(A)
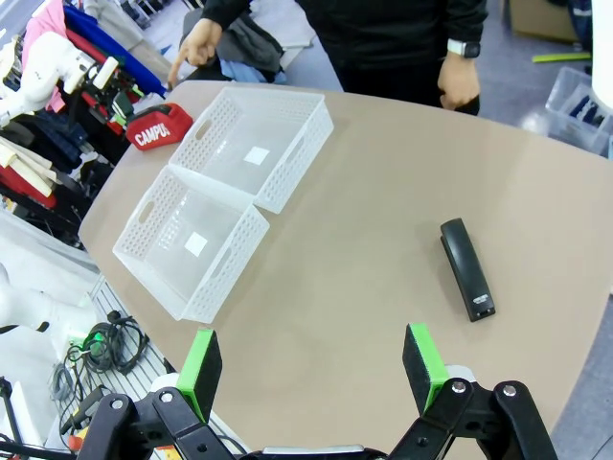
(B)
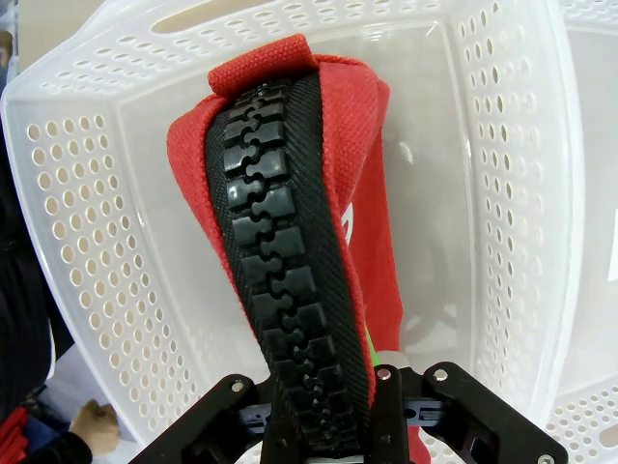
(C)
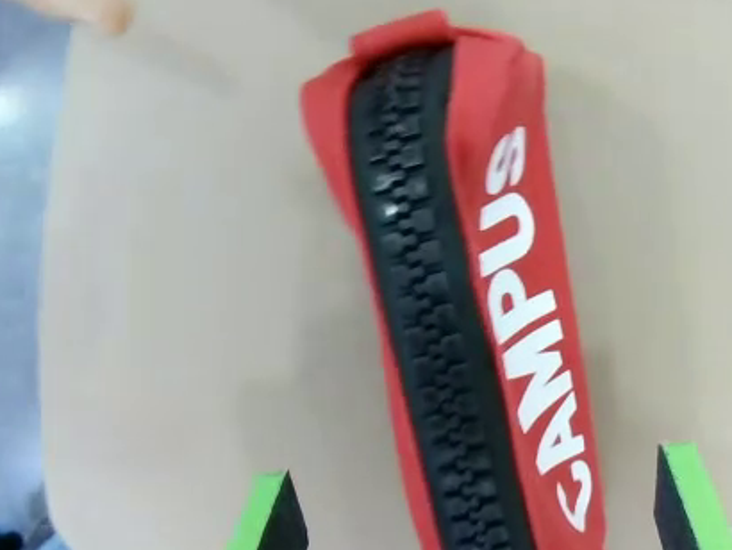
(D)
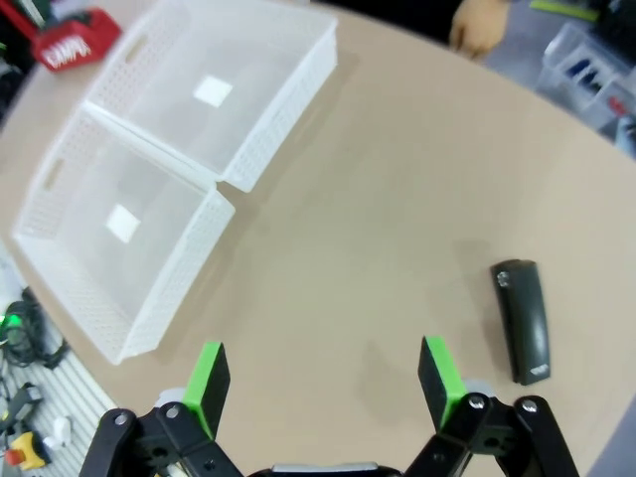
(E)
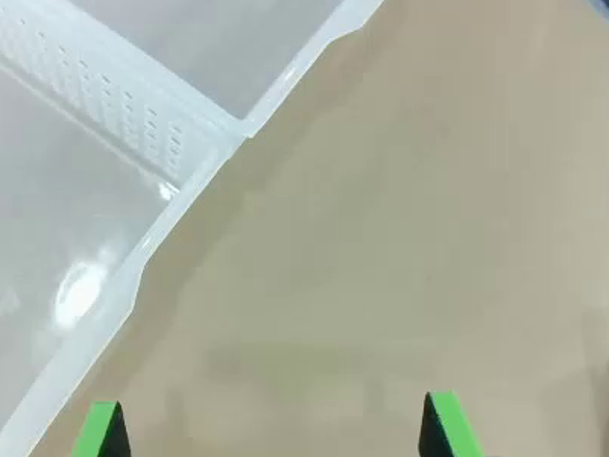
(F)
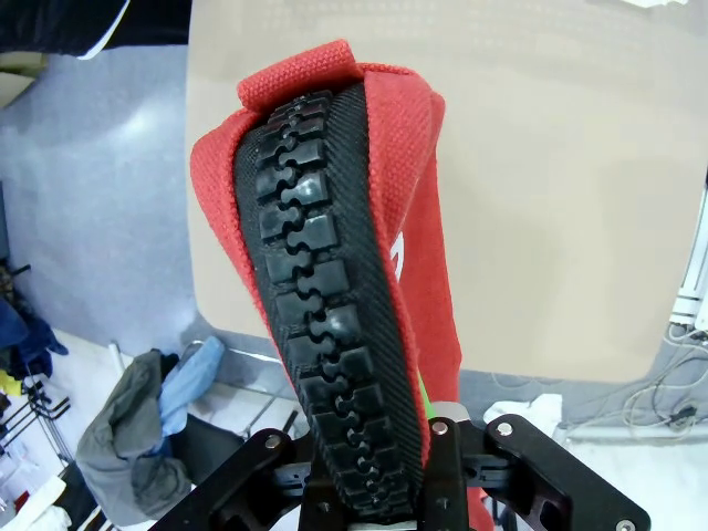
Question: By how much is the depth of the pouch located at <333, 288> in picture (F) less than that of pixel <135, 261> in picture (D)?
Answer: 13.6 inches.

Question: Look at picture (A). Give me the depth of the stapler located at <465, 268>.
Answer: 14.4 inches.

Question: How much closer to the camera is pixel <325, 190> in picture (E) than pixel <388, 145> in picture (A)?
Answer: 10.1 inches.

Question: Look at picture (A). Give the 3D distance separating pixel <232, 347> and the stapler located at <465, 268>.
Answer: 13.9 inches.

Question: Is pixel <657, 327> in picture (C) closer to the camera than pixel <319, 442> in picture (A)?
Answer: Yes.

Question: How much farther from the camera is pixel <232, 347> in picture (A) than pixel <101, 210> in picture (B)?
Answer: 13.7 inches.

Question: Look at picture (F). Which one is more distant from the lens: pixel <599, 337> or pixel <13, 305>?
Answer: Pixel <13, 305>.

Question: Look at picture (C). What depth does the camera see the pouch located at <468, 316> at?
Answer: 6.2 inches.

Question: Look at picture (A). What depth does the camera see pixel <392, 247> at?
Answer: 18.2 inches.

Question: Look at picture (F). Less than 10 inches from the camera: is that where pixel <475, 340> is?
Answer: No.

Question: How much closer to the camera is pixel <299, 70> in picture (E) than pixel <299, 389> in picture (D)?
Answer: 5.3 inches.

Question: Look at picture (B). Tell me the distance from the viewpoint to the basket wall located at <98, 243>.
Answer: 6.1 inches.

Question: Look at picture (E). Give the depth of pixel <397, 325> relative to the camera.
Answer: 10.8 inches.

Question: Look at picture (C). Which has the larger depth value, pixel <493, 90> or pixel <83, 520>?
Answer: Pixel <83, 520>.

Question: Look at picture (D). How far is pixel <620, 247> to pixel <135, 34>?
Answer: 26.3 inches.

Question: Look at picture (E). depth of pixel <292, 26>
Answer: 11.5 inches.

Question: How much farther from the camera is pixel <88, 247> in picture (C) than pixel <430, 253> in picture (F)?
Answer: 5.3 inches.

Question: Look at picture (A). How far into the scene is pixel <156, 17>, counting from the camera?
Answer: 175.0 inches.

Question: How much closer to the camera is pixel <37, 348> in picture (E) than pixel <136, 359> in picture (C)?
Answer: 2.3 inches.

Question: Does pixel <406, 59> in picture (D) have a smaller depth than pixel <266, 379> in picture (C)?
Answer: No.

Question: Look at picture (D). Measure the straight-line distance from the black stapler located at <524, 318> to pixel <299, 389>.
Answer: 8.8 inches.

